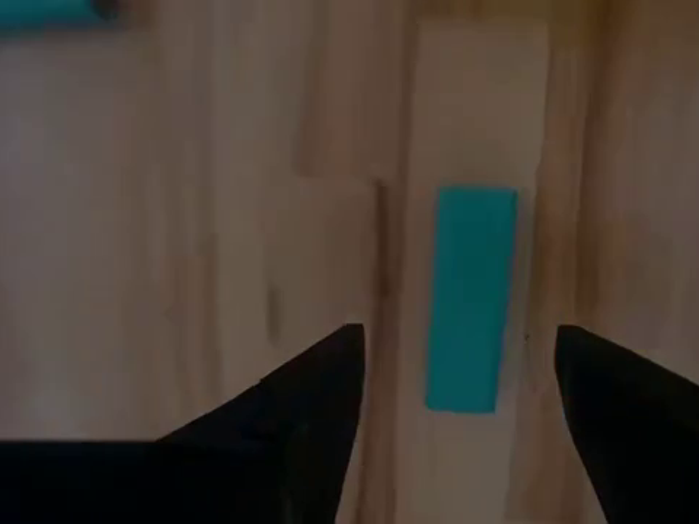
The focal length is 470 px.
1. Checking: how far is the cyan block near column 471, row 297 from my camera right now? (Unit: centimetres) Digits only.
15.7
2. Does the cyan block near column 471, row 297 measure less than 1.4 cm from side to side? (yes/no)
No
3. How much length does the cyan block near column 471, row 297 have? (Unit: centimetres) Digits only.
7.7
